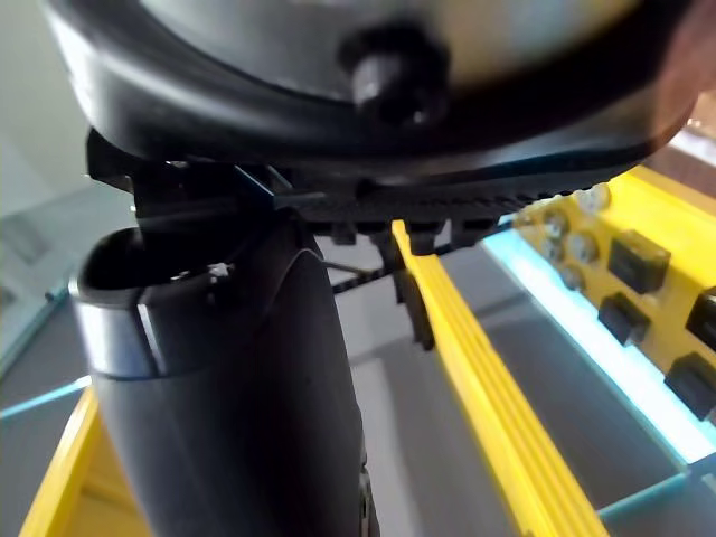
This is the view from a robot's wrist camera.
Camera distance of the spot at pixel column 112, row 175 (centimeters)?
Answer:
about 6.4 centimeters
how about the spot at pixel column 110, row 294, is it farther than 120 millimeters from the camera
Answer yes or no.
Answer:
no
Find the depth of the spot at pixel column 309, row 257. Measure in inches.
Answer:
about 3.1 inches
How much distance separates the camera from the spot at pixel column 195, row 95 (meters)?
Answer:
about 0.049 meters
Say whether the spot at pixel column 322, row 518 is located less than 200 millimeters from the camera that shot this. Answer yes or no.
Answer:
yes
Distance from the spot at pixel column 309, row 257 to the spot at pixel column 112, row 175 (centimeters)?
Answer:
about 4.0 centimeters
